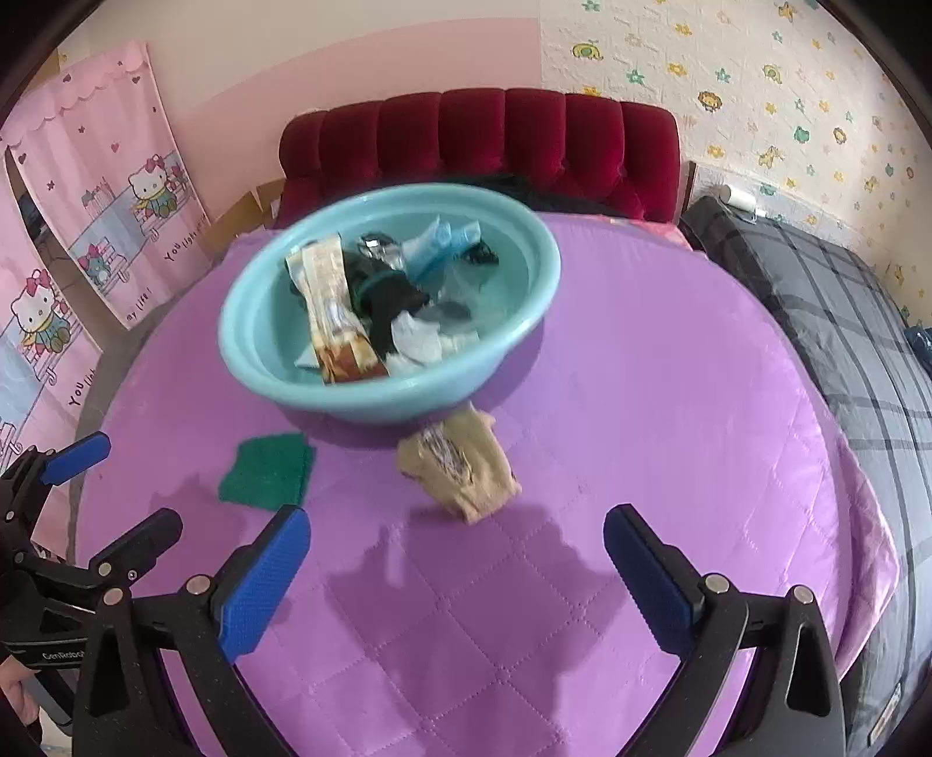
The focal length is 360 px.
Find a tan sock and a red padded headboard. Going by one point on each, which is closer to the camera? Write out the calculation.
Tan sock: pixel (458, 458), depth ≈ 21.7 cm
Red padded headboard: pixel (606, 151), depth ≈ 76.0 cm
Depths: 21.7 < 76.0
Closer to the camera: tan sock
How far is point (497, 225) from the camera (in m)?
0.30
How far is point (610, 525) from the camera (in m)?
0.10
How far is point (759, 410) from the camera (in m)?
0.24
